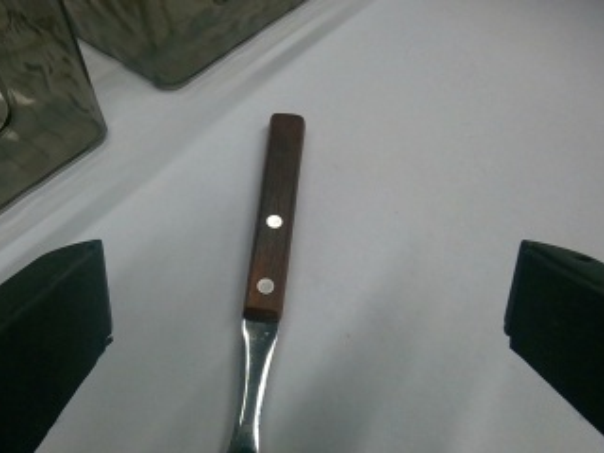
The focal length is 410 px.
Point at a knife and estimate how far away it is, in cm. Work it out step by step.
Location: (263, 308)
Endpoints: (247, 281), (284, 286)
Size in pixels = √((284 - 247)² + (286 - 281)²) = 37 px
Physical size ≈ 1.3 cm
Distance = focal length × physical size / size in pixels = 410 × 1.3 / 37 = 14.4 cm
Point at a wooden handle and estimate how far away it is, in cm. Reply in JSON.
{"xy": [287, 127], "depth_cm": 18.3}
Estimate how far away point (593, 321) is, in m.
0.068
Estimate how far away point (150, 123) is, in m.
0.195
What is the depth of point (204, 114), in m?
0.200
